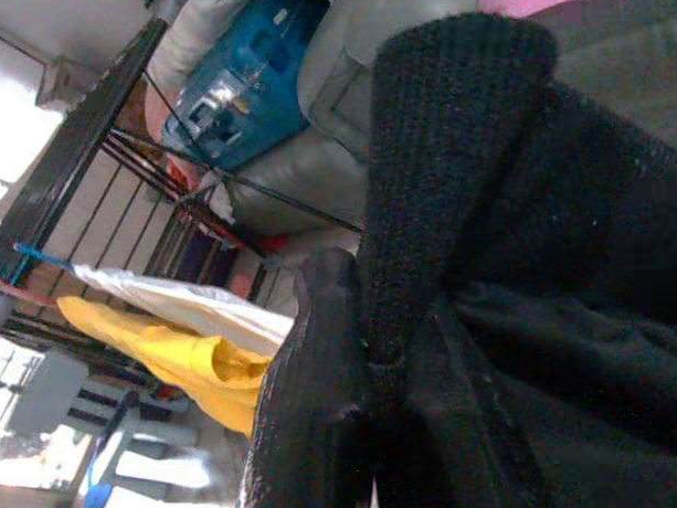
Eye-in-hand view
- How much distance lies between the spot at [211, 61] and the spot at [556, 210], point to point in inches? Roughly is fine.
- My estimate is 44 inches.
- I want to know how far the spot at [211, 61] is from the camera. Report lengths in inches. Roughly is fine.
- The depth is 41 inches.
- Range to the knit fabric at [533, 264] in inches? Roughly is fine.
- Maybe 4 inches.
